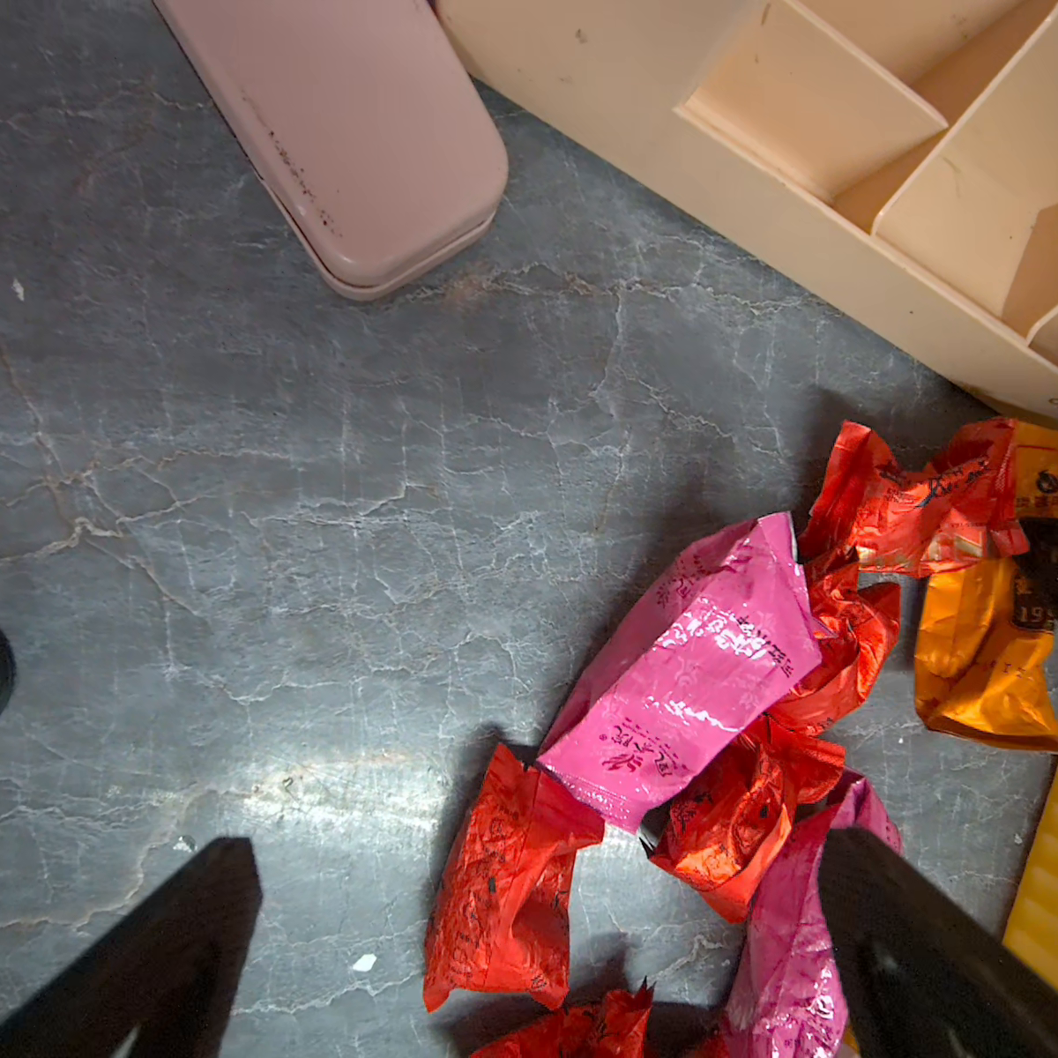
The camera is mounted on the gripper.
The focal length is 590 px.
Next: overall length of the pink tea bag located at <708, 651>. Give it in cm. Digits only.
11.8
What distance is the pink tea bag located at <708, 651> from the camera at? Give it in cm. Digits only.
20.4
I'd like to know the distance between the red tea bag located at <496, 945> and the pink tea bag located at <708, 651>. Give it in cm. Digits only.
12.0
